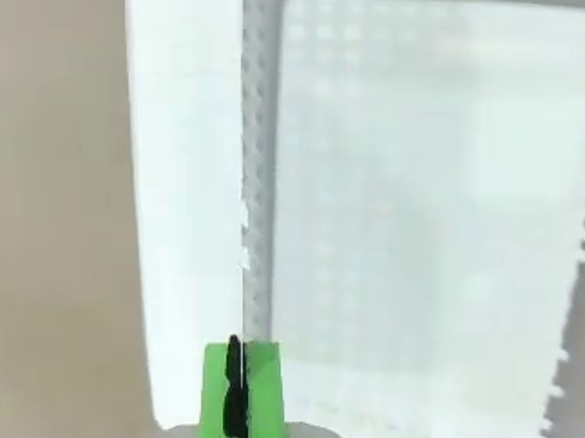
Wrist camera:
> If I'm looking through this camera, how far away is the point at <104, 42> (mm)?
It's 323 mm away.
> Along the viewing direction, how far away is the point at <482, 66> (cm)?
Depth: 24.0 cm.
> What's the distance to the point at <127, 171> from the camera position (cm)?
About 33.6 cm from the camera.
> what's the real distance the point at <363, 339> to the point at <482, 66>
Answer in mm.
approx 131 mm
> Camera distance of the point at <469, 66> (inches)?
Roughly 9.5 in.
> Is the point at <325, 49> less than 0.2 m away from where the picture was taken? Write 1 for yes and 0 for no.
0
